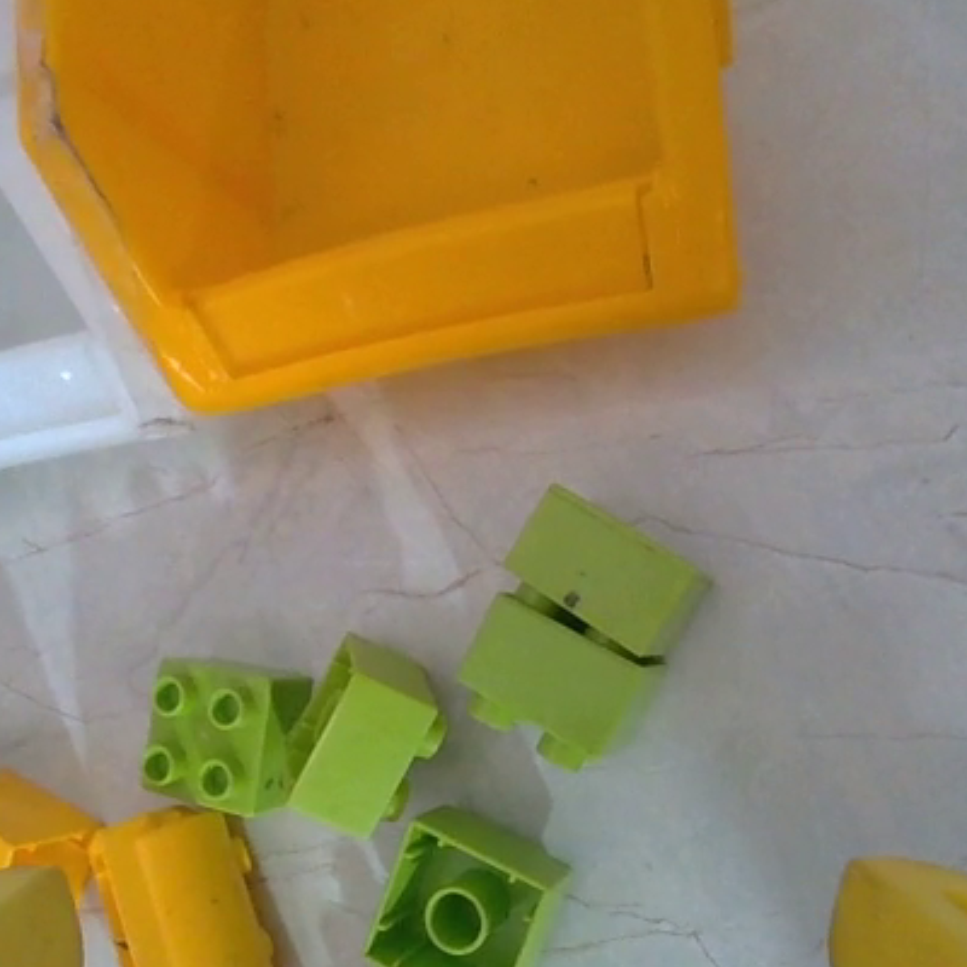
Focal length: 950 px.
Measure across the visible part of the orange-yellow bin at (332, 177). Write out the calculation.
Real size ≈ 12.3 cm
Edge pixels: (51, 190), (728, 190)
Size in the image = 728 - 51 = 677 px
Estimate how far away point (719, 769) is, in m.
0.194
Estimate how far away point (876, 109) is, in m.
0.195
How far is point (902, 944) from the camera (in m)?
0.080
